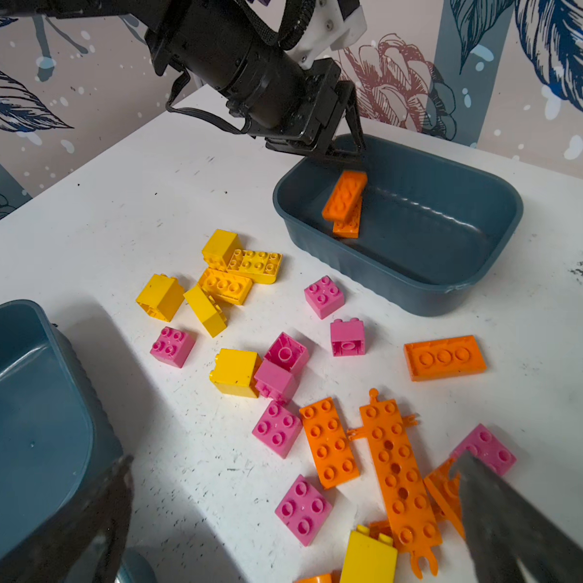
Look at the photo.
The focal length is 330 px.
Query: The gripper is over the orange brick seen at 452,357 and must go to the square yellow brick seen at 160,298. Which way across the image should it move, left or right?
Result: Left
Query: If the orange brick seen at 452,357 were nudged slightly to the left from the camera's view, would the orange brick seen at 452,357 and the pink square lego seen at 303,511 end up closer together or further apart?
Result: Closer together
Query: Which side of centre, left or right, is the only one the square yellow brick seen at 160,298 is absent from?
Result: Right
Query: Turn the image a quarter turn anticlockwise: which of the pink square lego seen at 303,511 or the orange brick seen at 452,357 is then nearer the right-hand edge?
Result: The pink square lego
